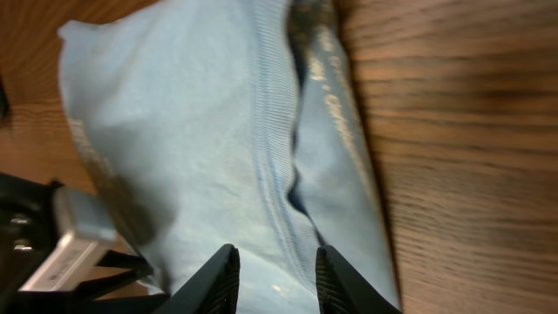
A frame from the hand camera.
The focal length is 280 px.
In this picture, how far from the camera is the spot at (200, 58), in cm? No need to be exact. 15
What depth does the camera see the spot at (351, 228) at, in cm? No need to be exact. 15
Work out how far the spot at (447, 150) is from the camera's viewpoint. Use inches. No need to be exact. 5
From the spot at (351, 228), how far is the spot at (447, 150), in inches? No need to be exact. 2
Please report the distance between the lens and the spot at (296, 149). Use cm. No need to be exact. 14
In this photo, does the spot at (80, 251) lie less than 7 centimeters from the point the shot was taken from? no
